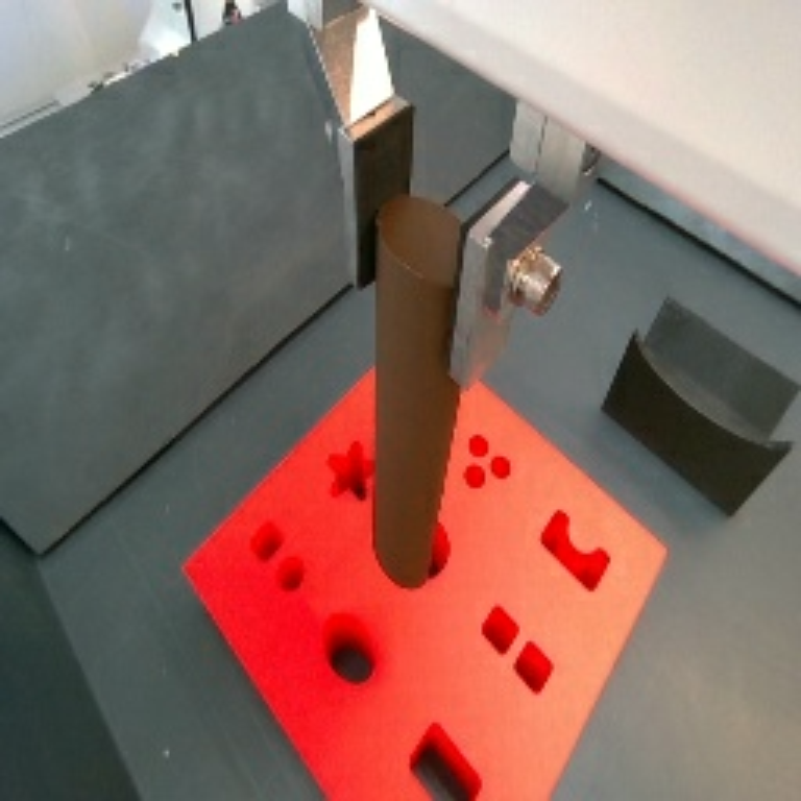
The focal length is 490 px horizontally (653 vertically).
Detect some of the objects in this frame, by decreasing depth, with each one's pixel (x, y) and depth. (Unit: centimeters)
black curved block: [696, 398]; 43.9 cm
red board with holes: [480, 680]; 28.7 cm

